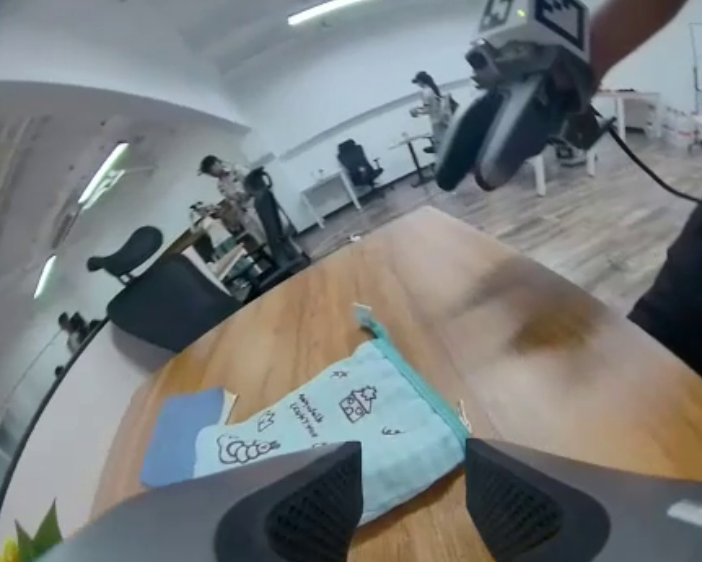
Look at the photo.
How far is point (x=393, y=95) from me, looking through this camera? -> 364.7 centimeters, roughly.
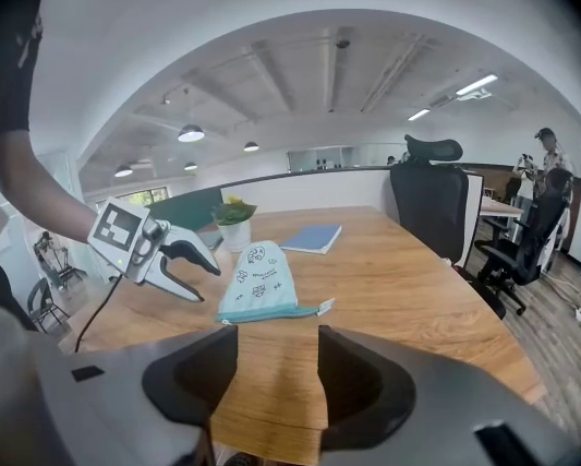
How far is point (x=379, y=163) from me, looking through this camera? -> 512.3 centimeters, roughly.
